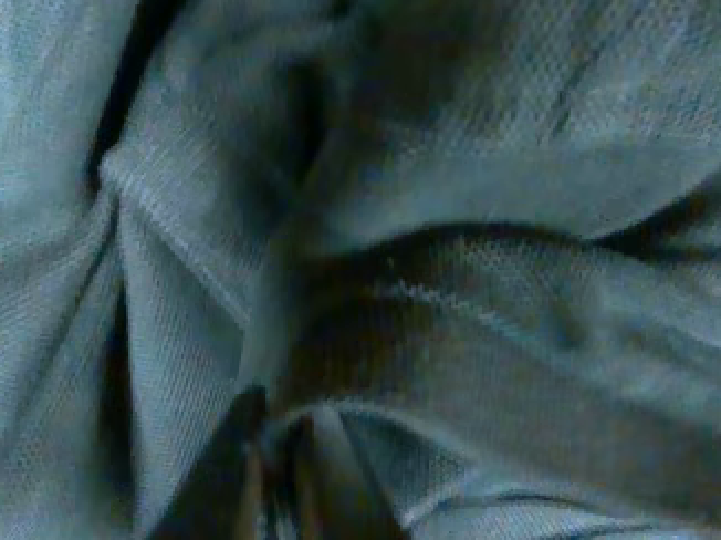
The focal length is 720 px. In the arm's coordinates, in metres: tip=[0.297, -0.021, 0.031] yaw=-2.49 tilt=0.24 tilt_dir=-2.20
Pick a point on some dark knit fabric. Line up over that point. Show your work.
Dark knit fabric: at (421, 173)
Spot straight below the gripper: (250, 325)
Error right in the picture ≈ 0.022 m
Error up in the picture ≈ 0.031 m
Picture right, in the arm's axes = (cos(yaw), sin(yaw)) = (cos(-2.49), sin(-2.49)) = (-0.795, -0.606)
Picture up, in the arm's axes = (-sin(yaw), cos(yaw)) = (0.606, -0.795)
Move = error right × picture right + error up × picture up = 0.022 × (-0.795, -0.606) + 0.031 × (0.606, -0.795) = (0.001, -0.038) m
Goal = tip + move = (0.297, -0.021) + (0.001, -0.038) = (0.298, -0.059) m
Length of the move = √(0.001² + (-0.038)²) = 0.038 m
Already lined up (within 0.02 m)? 0.038 ≥ 0.02, so no
